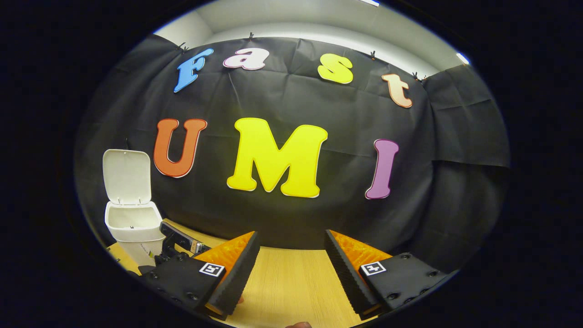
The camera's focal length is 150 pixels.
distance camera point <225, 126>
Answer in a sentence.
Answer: It's 57.2 cm away.
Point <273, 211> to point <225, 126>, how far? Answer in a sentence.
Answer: I'd say 47.1 cm.
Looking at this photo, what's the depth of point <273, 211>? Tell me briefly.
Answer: 59.0 cm from the camera.
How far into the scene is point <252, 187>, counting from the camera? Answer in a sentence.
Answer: Point <252, 187> sits about 58.0 cm away.
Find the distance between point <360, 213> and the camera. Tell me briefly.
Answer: Somewhere near 61.8 cm.
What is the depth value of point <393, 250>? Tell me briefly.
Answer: Approximately 65.4 cm.
